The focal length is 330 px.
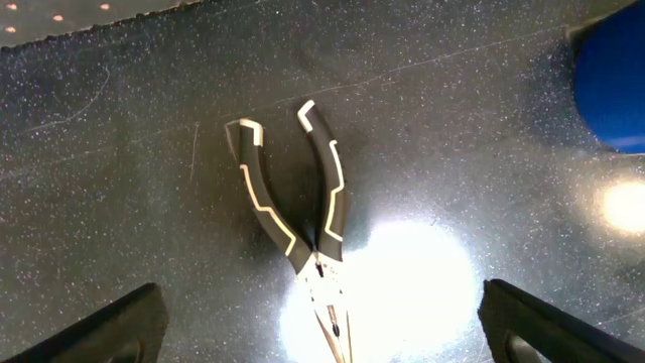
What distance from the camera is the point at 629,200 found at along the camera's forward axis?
20.8cm

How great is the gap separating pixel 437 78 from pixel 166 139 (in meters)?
0.17

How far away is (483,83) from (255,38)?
0.471 feet

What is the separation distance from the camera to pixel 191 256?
0.20m

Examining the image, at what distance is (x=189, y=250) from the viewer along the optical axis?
0.20m

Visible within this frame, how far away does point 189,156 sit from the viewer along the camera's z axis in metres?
0.20

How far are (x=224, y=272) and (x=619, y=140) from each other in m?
0.25

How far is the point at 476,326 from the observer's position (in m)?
0.20

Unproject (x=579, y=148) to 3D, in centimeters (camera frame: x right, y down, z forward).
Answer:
(16.9, -2.1, 20.7)

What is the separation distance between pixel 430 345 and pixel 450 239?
68 mm

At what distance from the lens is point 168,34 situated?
0.19m

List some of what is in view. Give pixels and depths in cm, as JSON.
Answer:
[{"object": "pliers", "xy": [332, 214], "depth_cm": 18.4}]

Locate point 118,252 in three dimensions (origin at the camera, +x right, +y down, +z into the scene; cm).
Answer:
(-11.8, 4.2, 19.4)

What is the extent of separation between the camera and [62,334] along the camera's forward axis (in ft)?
0.23

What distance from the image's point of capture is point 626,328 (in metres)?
0.21
